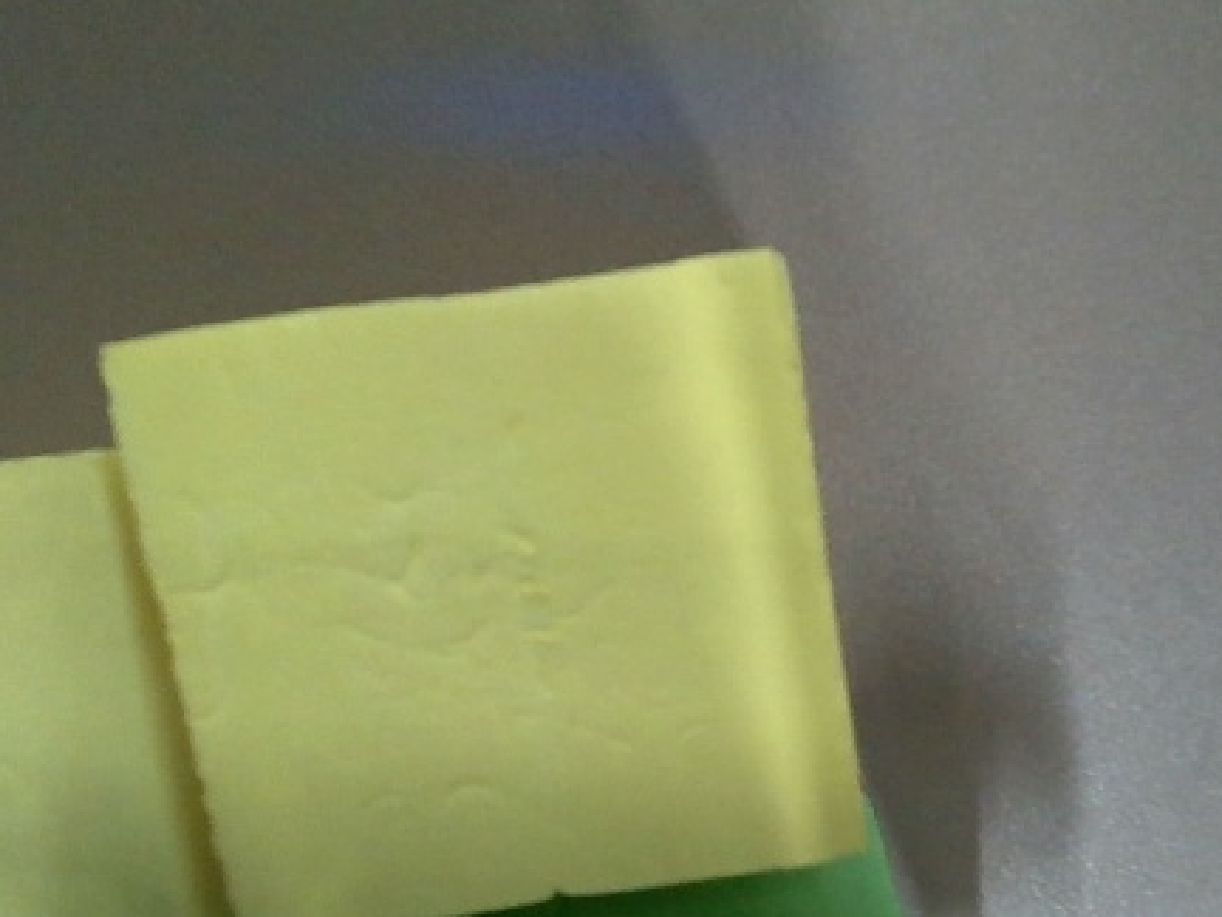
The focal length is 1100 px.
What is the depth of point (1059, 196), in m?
0.15
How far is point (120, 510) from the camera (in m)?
0.10
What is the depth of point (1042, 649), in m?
0.16
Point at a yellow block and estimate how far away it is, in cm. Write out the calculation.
Location: (487, 547)
Opposite edges: (174, 645), (820, 549)
Size in pixels = sqrt((820 - 174)**2 + (645 - 549)**2) = 653 px
Physical size ~ 6.2 cm
Distance from the camera = focal length * physical size / size in pixels = 1100 * 6.2 / 653 = 10.4 cm
